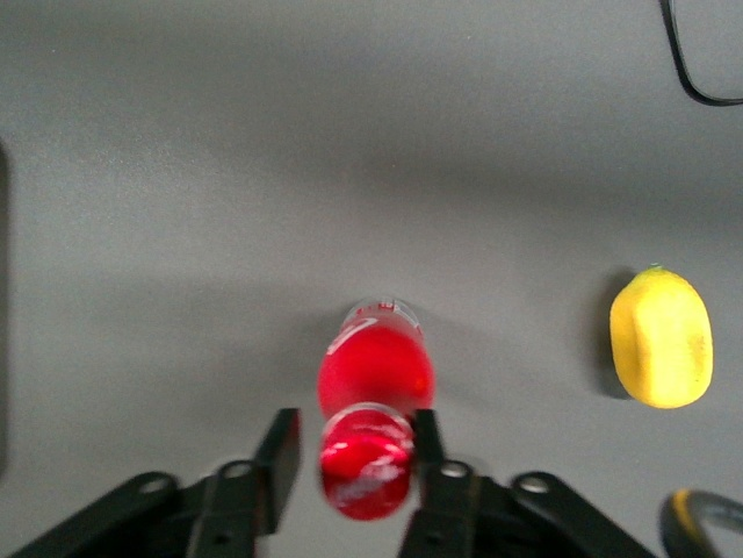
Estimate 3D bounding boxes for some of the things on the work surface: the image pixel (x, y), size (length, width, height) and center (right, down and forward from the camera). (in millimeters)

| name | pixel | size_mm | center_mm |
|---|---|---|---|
| yellow lemon | [661, 330] | [79, 43, 44] | [173, 33, 272] |

